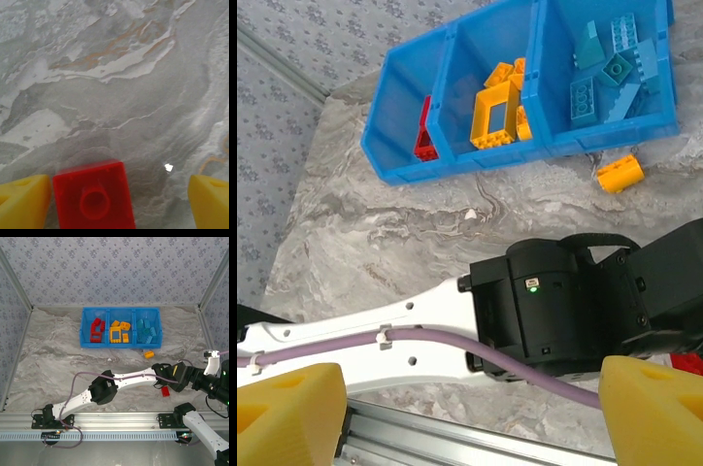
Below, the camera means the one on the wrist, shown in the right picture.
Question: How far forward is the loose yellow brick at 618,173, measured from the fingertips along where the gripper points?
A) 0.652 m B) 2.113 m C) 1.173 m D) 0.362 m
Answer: D

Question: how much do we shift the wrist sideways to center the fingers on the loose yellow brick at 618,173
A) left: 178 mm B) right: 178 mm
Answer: B

